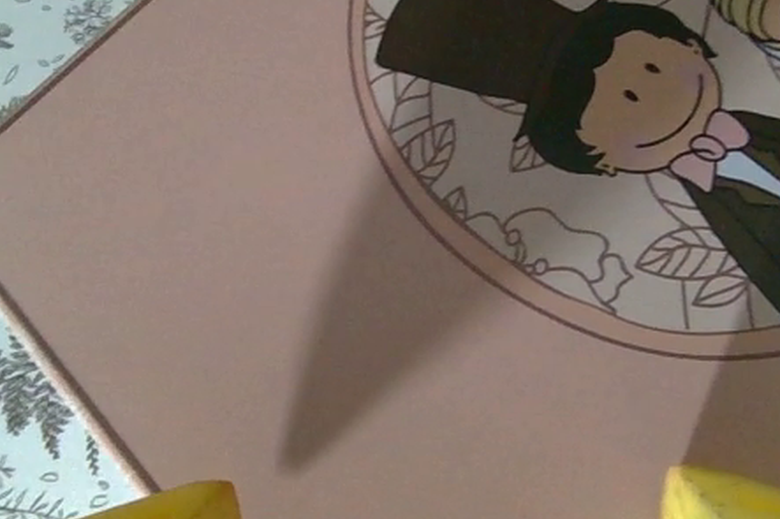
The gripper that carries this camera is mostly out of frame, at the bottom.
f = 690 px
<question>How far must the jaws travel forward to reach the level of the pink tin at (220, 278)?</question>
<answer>2.9cm</answer>
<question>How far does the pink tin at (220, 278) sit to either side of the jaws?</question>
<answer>left 3.7cm</answer>
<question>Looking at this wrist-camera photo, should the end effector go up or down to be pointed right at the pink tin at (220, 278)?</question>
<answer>up</answer>
